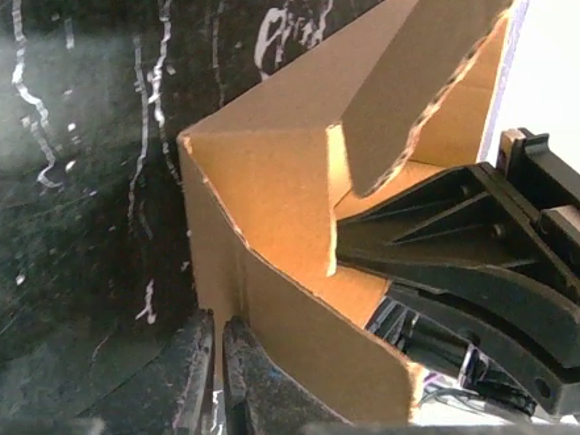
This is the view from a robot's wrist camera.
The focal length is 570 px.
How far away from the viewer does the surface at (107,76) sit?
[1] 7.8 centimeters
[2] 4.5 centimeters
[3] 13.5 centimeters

[3] 13.5 centimeters

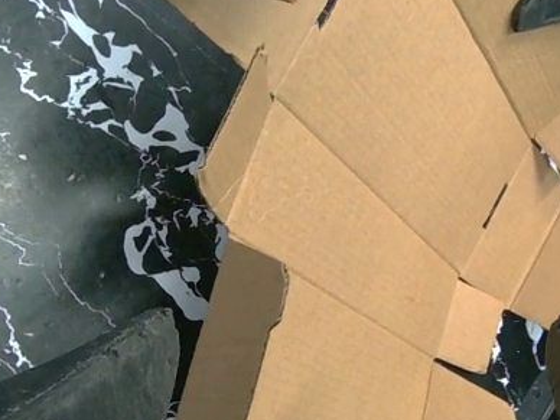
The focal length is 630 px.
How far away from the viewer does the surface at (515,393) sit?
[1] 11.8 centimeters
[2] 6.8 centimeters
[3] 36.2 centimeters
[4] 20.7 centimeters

[3] 36.2 centimeters

